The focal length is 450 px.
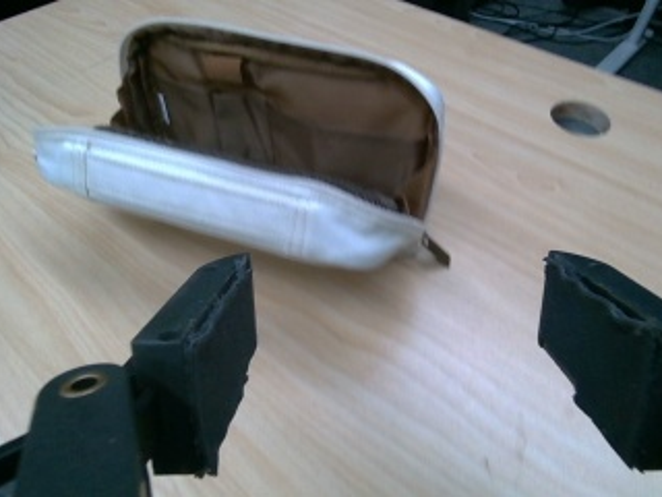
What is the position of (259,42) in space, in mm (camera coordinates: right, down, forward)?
(-41, -118, 260)

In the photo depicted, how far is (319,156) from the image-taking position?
29.3 centimetres

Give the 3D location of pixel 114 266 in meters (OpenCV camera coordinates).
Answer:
(-0.136, 0.011, 0.293)

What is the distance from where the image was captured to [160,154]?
225mm

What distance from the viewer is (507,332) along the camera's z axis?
0.25m

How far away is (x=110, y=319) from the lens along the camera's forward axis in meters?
0.27

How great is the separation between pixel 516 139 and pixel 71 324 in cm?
34.0

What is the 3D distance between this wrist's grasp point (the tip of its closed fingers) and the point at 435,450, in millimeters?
143

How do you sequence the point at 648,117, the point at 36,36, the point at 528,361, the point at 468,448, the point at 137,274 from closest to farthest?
the point at 468,448, the point at 528,361, the point at 137,274, the point at 648,117, the point at 36,36

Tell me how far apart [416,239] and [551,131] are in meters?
0.22

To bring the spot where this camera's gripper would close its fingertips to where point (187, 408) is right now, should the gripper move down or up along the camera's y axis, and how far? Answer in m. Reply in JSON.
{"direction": "down", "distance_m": 0.018}

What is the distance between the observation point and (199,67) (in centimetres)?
28.6

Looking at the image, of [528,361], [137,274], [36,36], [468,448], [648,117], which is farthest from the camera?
[36,36]

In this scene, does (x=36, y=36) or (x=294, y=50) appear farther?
(x=36, y=36)

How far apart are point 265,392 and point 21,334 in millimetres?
146

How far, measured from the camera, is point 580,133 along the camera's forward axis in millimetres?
365

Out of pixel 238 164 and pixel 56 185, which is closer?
pixel 238 164

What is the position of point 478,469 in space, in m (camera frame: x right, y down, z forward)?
(0.071, 0.105, 0.209)

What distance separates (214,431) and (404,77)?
0.692 ft

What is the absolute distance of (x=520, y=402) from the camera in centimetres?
22.7

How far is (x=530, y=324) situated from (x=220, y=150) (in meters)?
0.24

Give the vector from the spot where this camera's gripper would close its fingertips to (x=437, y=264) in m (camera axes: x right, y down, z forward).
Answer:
(0.052, 0.003, 0.171)

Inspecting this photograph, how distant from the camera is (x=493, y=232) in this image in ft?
0.97

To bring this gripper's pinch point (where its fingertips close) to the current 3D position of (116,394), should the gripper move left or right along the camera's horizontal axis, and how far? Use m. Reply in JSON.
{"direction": "left", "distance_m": 0.045}

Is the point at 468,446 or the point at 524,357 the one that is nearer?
the point at 468,446

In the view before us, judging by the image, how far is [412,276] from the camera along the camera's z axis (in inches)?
10.96

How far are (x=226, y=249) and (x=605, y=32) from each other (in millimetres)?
2131
